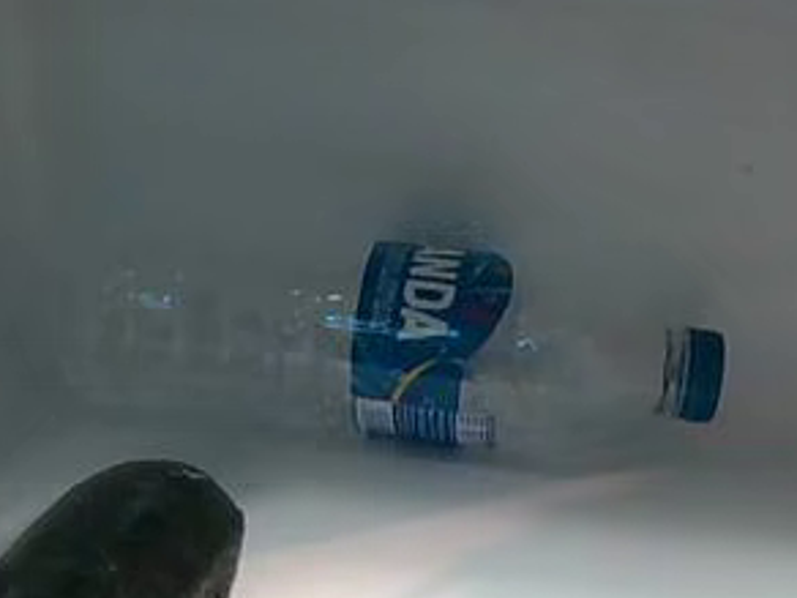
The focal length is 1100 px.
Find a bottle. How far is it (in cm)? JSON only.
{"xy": [429, 359], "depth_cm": 33.3}
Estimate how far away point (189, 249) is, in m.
0.37
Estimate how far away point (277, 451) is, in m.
0.35
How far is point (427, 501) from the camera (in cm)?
33.5
